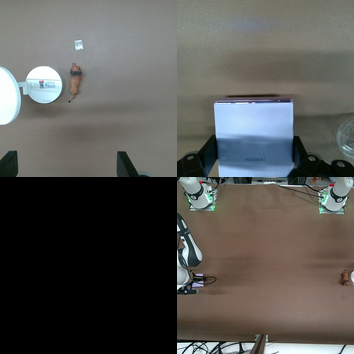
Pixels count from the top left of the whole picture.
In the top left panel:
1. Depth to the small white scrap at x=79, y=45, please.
~0.539 meters
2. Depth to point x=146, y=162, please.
~0.575 meters
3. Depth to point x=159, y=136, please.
~0.566 meters
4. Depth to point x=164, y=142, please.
~0.567 meters
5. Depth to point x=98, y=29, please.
~0.534 meters
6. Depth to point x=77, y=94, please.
~0.554 meters
